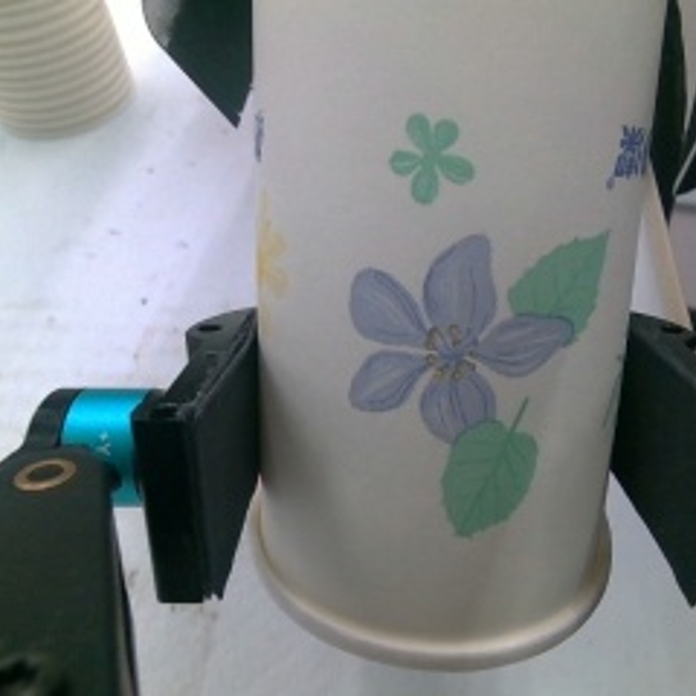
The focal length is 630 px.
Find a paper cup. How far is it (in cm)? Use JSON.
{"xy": [456, 111], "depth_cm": 6.7}
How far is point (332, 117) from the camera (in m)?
0.07
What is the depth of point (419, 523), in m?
0.08
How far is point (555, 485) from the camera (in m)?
0.08
